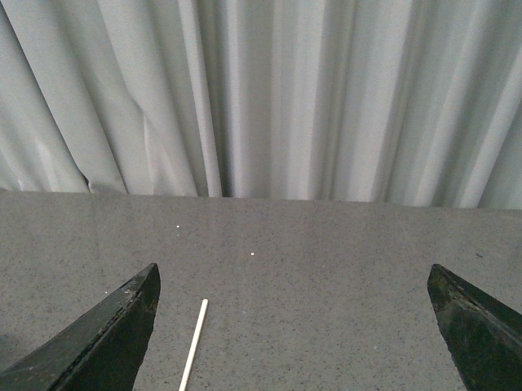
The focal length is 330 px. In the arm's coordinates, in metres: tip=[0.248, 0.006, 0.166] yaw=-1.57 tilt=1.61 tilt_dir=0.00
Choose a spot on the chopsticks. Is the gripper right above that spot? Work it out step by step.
Chopsticks: pixel (192, 353)
Going straight down, the gripper lands: below the image
Offset right in the image ≈ -0.096 m
Offset up in the image ≈ 0.175 m
Image right, in the arm's axes = (cos(yaw), sin(yaw)) = (cos(-1.57), sin(-1.57)) = (0.001, -1.000)
Image up, in the arm's axes = (-sin(yaw), cos(yaw)) = (1.000, 0.001)
Move = offset right × image right + offset up × image up = -0.096 × (0.001, -1.000) + 0.175 × (1.000, 0.001) = (0.175, 0.096) m
Target = tip + move = (0.248, 0.006) + (0.175, 0.096) = (0.423, 0.102) m
Length of the move = √(0.175² + 0.096²) = 0.200 m
Lined up (within 0.02 m)? 0.200 ≥ 0.02, so no
